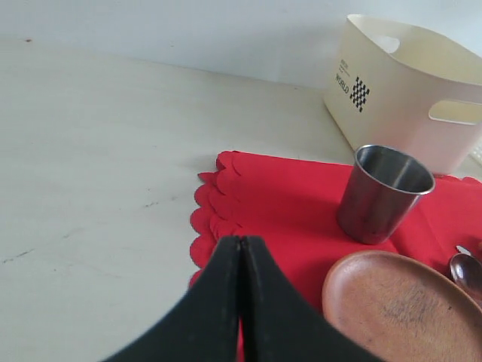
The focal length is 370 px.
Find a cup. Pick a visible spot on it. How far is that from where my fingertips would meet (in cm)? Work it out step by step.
Where the fingertips would meet: pixel (244, 263), depth ~ 12.0 cm
Cup: pixel (382, 192), depth ~ 33.0 cm
Ahead = object depth - fingertip depth = 33.0 - 12.0 = 21.0 cm
Right of the fingertips ~ 12.5 cm
Down from the fingertips ~ -0.7 cm
Distance = sqrt(ahead**2 + right**2 + down**2) = sqrt(21.0**2 + 12.5**2 + (-0.7)**2) = 24.4 cm
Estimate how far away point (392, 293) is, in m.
0.32
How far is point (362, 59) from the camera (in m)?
0.51
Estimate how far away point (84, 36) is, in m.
0.60
